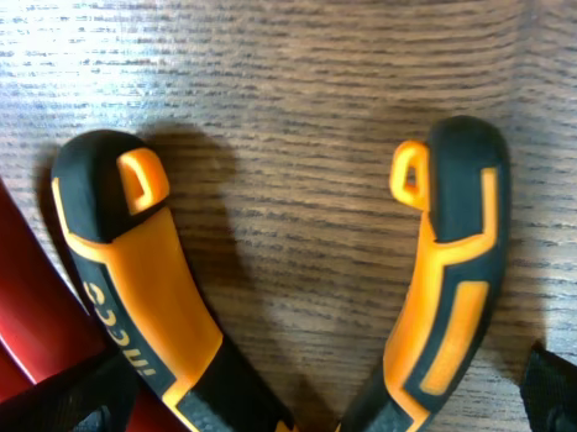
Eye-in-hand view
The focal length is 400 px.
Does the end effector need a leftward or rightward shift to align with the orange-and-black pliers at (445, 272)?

For alignment with the orange-and-black pliers at (445, 272), the direction of travel is right.

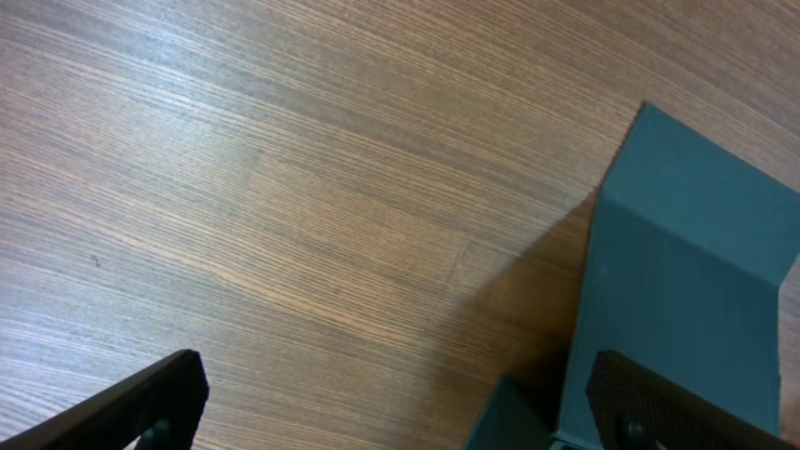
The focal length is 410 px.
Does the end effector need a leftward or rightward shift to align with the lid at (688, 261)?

For alignment with the lid at (688, 261), the direction of travel is right.

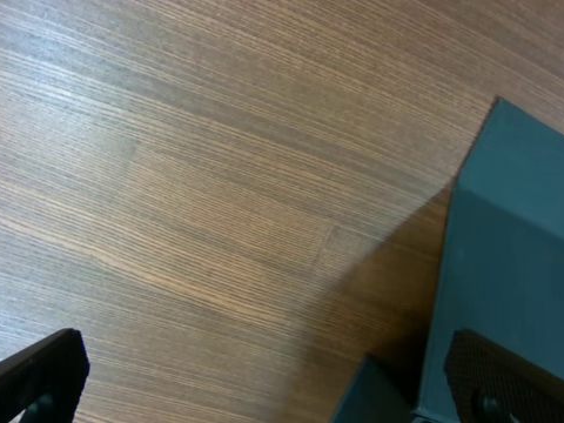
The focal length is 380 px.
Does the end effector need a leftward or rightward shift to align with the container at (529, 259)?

For alignment with the container at (529, 259), the direction of travel is right.

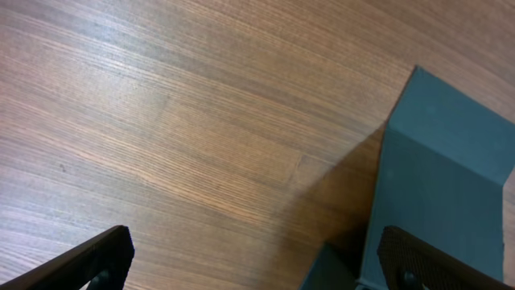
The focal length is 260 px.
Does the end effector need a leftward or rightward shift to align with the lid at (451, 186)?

For alignment with the lid at (451, 186), the direction of travel is right.

